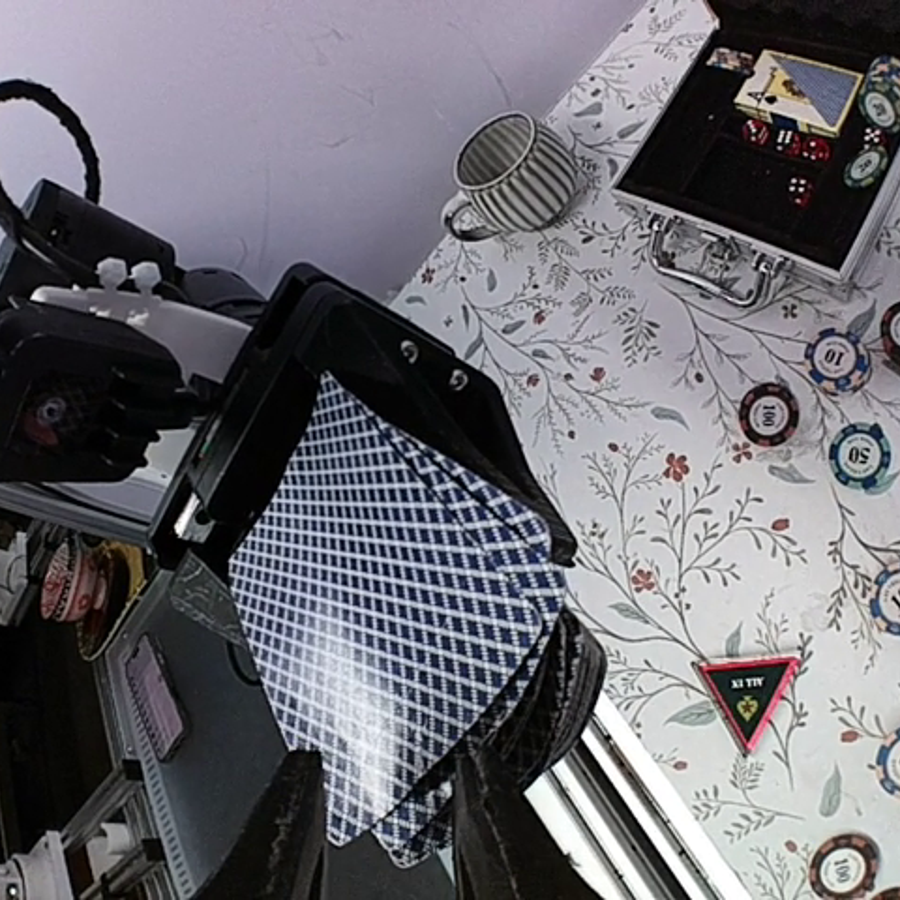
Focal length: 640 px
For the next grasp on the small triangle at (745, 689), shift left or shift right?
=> right
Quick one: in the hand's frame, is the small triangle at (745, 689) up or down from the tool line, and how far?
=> down: 171 mm
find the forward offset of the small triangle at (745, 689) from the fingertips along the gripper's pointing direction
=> ~158 mm
